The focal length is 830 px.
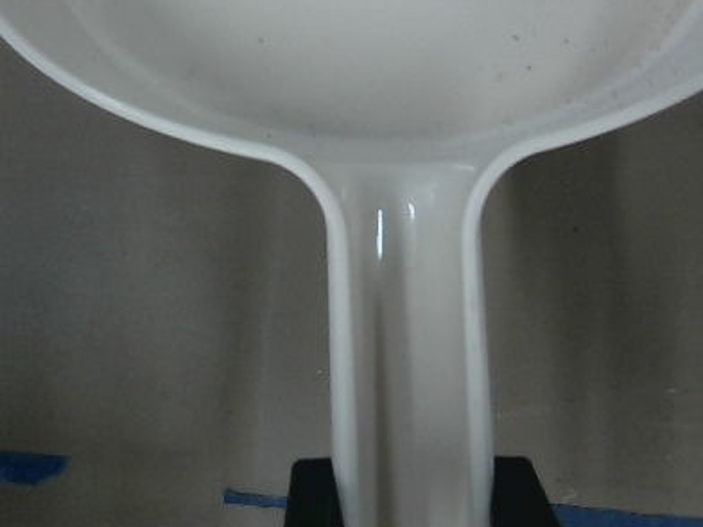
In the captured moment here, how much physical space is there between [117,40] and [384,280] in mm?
107

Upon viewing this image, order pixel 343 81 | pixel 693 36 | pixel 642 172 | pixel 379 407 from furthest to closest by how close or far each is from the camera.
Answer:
pixel 642 172 > pixel 343 81 > pixel 693 36 > pixel 379 407

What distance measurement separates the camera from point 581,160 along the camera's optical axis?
0.262 metres

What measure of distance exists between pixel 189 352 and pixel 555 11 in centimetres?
15.1

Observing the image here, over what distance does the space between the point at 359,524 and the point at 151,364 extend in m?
0.137

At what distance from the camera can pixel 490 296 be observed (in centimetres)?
26.4

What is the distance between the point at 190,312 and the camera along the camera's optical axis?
0.268 m

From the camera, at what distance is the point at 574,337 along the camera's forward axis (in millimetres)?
263

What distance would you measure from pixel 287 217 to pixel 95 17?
8.5 centimetres

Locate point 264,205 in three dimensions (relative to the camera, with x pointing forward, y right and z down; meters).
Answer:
(0.266, -0.028, -0.019)

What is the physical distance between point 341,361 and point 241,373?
11.5cm

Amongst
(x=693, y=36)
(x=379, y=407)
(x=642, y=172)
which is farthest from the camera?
(x=642, y=172)

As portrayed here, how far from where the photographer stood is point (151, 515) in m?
0.269

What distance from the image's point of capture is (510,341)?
0.264 m

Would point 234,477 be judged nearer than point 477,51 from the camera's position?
No

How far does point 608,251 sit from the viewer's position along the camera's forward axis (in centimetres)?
26.2

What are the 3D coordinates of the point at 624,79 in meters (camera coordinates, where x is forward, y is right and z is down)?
(0.211, 0.070, -0.047)

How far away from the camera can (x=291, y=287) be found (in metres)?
0.266

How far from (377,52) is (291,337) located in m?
0.095

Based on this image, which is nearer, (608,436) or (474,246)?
(474,246)

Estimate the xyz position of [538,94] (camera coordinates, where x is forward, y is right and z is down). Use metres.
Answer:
(0.219, 0.050, -0.045)

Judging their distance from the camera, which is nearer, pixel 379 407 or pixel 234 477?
pixel 379 407

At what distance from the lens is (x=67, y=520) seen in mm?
270
